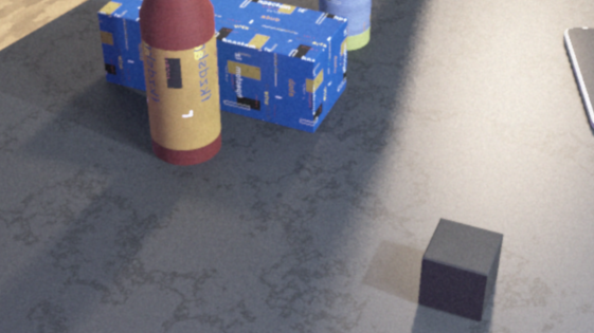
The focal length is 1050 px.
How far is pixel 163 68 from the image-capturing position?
2.544 ft

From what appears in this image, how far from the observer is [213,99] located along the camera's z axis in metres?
0.81

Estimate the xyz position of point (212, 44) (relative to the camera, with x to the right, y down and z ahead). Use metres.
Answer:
(-0.063, -0.091, 0.782)

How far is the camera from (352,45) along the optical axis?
962 millimetres

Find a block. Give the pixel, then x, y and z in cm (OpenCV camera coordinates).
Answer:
[460, 269], at (10.4, 6.6, 67.6)

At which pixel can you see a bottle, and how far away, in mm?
[179,57], 768 mm

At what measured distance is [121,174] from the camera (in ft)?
2.69

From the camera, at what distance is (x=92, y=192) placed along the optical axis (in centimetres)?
80.3

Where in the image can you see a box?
(253, 51)

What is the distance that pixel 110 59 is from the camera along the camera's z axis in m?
0.91

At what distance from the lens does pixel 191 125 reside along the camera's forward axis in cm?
80.7

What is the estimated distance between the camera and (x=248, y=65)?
0.85m

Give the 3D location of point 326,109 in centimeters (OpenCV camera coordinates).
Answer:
(2.5, -4.8, 87.9)
